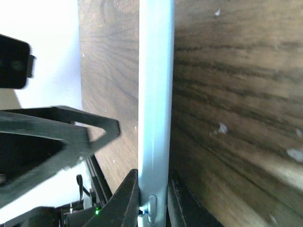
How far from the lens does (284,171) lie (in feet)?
0.228

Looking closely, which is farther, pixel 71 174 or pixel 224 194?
pixel 71 174

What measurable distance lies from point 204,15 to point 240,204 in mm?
97

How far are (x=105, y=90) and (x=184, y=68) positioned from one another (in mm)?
188

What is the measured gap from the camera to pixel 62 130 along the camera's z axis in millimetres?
121

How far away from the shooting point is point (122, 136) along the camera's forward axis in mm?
232

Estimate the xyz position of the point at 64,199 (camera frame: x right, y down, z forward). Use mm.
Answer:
(-311, 310, 659)

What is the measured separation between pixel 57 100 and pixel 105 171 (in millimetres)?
305

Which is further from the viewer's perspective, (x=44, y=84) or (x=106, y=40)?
(x=44, y=84)

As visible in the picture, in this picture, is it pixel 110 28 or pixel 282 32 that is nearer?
pixel 282 32

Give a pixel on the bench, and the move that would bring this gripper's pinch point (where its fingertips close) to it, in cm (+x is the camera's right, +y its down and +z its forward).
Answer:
(236,95), offset (3.8, -4.3, -1.1)

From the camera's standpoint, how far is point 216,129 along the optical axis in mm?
97

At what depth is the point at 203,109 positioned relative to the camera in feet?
0.340

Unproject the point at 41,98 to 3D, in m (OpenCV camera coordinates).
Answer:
(-0.301, -0.043, 0.508)

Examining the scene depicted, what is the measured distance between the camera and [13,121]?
11.9 cm

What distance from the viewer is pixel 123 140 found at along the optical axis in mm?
231

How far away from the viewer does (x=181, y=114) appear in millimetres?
122

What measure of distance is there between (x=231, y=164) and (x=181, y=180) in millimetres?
30
